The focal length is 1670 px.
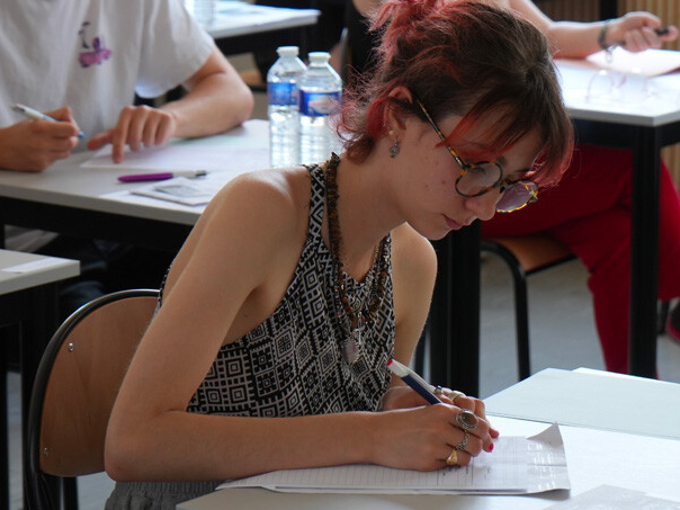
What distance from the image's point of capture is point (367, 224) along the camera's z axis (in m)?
1.72

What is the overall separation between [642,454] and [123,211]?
124 centimetres

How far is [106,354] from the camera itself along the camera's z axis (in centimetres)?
181

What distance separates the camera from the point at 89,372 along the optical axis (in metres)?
1.79

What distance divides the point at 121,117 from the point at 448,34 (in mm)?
1429

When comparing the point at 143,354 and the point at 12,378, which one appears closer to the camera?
the point at 143,354

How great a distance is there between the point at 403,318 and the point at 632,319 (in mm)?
1442

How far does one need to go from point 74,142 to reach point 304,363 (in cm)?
122

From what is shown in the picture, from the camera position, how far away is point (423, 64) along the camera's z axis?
1.60m

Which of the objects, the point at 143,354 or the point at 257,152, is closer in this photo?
the point at 143,354

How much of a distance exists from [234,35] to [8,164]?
62.8 inches

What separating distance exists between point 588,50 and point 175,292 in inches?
95.9

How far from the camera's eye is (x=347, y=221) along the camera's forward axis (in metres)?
1.71

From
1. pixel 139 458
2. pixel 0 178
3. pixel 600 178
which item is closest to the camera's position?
pixel 139 458

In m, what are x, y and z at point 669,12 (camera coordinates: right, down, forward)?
(1.07, -0.79, 5.35)

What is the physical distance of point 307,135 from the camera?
2.97m

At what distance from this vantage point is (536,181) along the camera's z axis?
1619 millimetres

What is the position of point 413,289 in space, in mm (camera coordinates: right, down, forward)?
(82, 39, 1861)

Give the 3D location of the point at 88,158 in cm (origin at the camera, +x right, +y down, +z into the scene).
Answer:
(-44, -17, 295)

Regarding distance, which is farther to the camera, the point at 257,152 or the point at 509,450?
the point at 257,152

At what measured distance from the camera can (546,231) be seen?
337 cm

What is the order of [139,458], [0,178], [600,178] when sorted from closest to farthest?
[139,458] → [0,178] → [600,178]

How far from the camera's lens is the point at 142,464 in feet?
5.15
